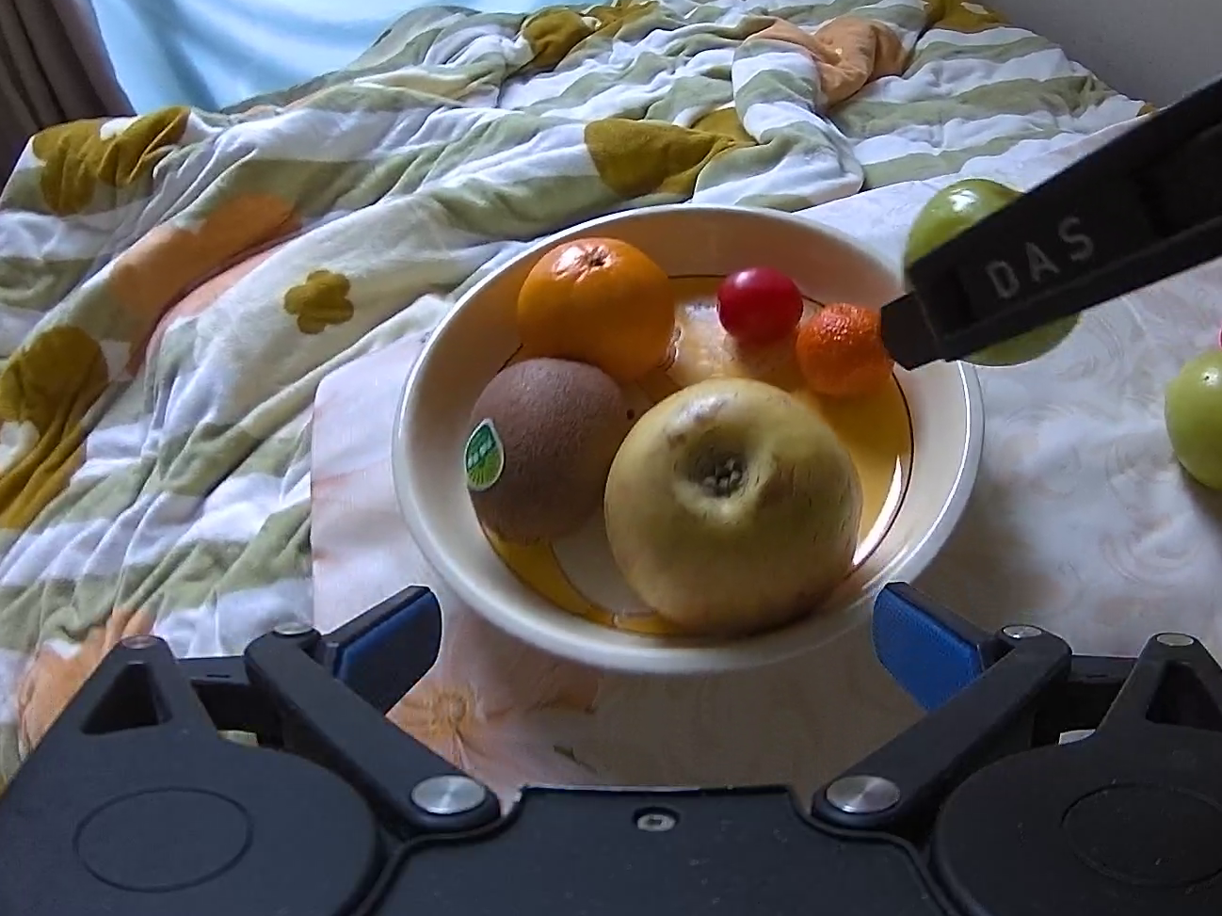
the red cherry tomato at (758, 304)_width (cm) = 3
nearer to lens (the big yellow apple at (731, 500) / the small mandarin at (844, 349)) = big yellow apple
foreground pick, the kiwi at (547, 449) vs the cream bowl at (428, 377) = kiwi
